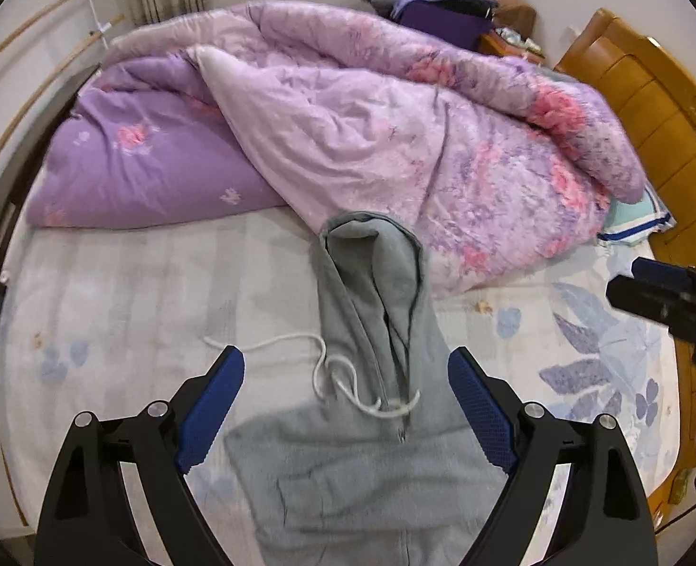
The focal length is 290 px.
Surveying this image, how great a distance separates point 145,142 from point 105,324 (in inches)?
14.77

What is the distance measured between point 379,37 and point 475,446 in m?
0.859

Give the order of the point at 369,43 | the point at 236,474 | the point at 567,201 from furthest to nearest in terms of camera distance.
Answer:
the point at 369,43 > the point at 567,201 > the point at 236,474

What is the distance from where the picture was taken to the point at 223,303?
44.2cm

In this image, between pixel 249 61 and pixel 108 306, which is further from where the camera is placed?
pixel 249 61

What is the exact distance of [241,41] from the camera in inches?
23.60

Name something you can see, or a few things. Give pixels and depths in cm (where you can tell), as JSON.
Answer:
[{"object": "grey zip hoodie", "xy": [370, 460], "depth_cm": 37.1}, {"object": "white floral sheet", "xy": [123, 307], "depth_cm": 41.2}, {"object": "white drawstring", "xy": [270, 343], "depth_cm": 42.9}, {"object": "blue-striped pillow", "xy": [640, 217]}, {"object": "wooden headboard", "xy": [650, 122]}]

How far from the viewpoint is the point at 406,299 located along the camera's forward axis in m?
0.432

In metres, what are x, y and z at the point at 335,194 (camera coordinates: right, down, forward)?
(-0.019, -0.141, 0.447)

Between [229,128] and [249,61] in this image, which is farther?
[249,61]

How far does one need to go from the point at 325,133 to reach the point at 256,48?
54.0cm

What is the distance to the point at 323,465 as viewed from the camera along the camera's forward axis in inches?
14.24

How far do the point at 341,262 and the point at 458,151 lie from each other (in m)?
0.280

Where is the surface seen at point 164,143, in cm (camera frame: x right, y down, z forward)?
(-36.8, -27.4, 44.6)

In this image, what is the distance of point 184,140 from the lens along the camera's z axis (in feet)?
1.478

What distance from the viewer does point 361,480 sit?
35.6 cm

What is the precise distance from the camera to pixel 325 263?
1.554ft

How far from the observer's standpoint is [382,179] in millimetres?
442
